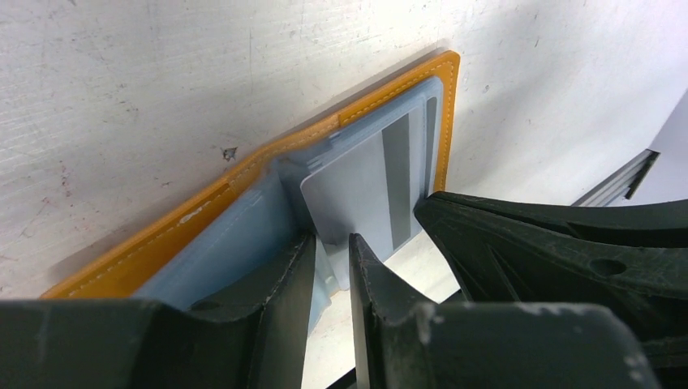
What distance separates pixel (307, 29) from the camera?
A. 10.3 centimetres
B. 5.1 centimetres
A
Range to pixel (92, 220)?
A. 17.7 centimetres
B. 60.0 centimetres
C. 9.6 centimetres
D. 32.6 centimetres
C
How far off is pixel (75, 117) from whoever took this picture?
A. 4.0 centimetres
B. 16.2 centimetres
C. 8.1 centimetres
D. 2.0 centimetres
C
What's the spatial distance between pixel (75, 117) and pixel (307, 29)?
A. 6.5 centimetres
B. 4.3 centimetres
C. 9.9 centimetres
A
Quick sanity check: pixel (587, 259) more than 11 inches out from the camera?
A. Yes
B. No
B
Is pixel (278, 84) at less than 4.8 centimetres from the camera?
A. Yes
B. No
B
